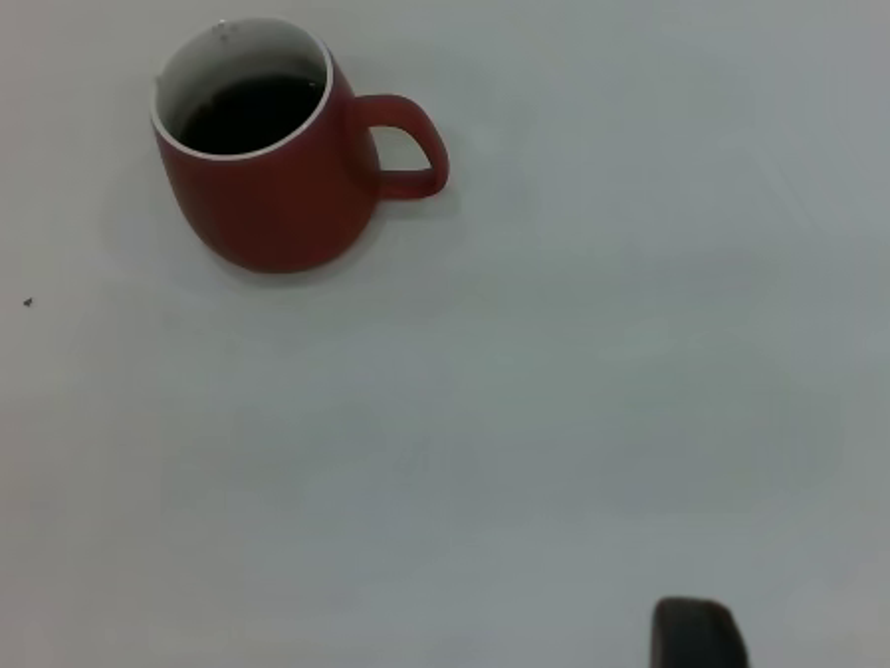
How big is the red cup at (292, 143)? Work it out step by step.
Actual size: about 11.7 cm
Edges: (217, 25), (354, 241)
Apparent size = sqrt((354 - 217)^2 + (241 - 25)^2) = 256 px
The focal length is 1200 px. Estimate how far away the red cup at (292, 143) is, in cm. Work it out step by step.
Distance from the camera = focal length * actual size / apparent size = 1200 * 11.7 / 256 = 54.8 cm
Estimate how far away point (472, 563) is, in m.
0.503
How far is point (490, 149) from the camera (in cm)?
60.9
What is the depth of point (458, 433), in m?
0.533
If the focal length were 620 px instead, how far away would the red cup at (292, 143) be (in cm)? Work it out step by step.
Distance from the camera = focal length * actual size / apparent size = 620 * 11.7 / 256 = 28.3 cm
